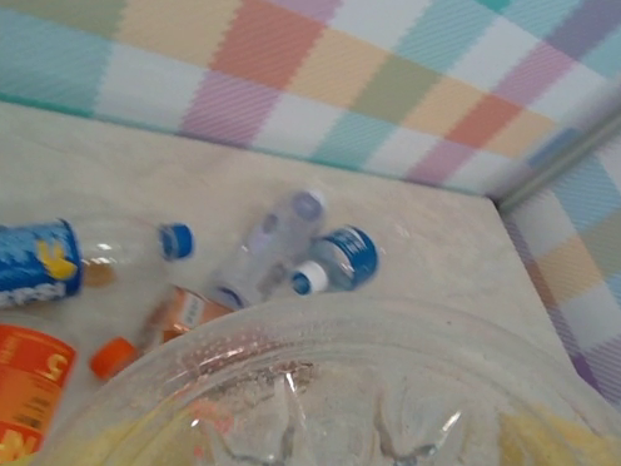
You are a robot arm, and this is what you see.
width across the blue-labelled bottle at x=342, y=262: 7.9 cm.
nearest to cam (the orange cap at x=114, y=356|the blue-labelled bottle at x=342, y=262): The orange cap.
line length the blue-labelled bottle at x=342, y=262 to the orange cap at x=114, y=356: 22.1 cm.
